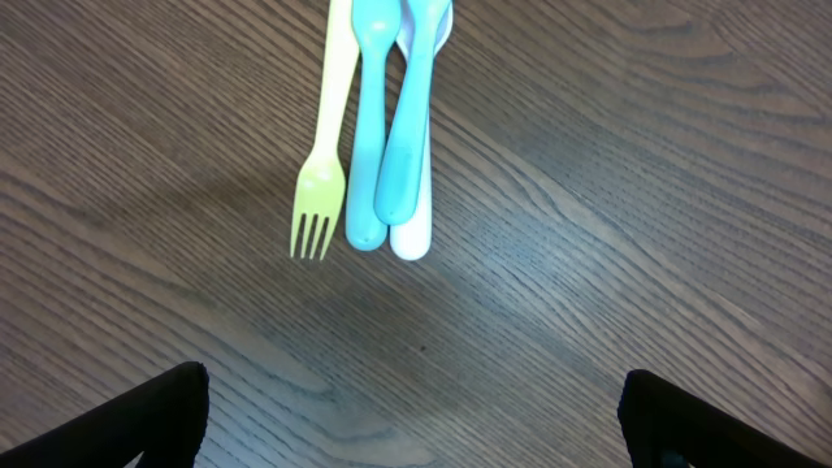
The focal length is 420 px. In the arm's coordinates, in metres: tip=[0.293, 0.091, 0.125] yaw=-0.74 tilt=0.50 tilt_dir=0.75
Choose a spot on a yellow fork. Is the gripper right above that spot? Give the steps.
Yellow fork: pixel (321, 183)
Spot straight below the gripper: (404, 308)
Offset right in the picture ~ -0.044 m
Offset up in the picture ~ 0.066 m
Picture right, in the arm's axes = (cos(yaw), sin(yaw)) = (cos(-0.74), sin(-0.74)) = (0.738, -0.674)
Picture up, in the arm's axes = (-sin(yaw), cos(yaw)) = (0.674, 0.738)
Move = offset right * picture right + offset up * picture up = -0.044 * (0.738, -0.674) + 0.066 * (0.674, 0.738) = (0.012, 0.078) m
Target = tip + move = (0.293, 0.091) + (0.012, 0.078) = (0.305, 0.169) m
Distance to move = sqrt(0.012**2 + 0.078**2) = 0.079 m
Lined up (within 0.02 m)? 0.079 >= 0.02, so no
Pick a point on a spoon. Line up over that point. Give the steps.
Spoon: pixel (411, 233)
Spot straight below the gripper: (404, 308)
Offset right in the picture ~ 0.003 m
Offset up in the picture ~ 0.040 m
Picture right, in the arm's axes = (cos(yaw), sin(yaw)) = (cos(-0.74), sin(-0.74)) = (0.738, -0.674)
Picture up, in the arm's axes = (-sin(yaw), cos(yaw)) = (0.674, 0.738)
Move = offset right * picture right + offset up * picture up = 0.003 * (0.738, -0.674) + 0.040 * (0.674, 0.738) = (0.029, 0.027) m
Target = tip + move = (0.293, 0.091) + (0.029, 0.027) = (0.322, 0.118) m
Distance to move = sqrt(0.029**2 + 0.027**2) = 0.040 m
Lined up before moving (within 0.02 m)? 0.040 >= 0.02, so no
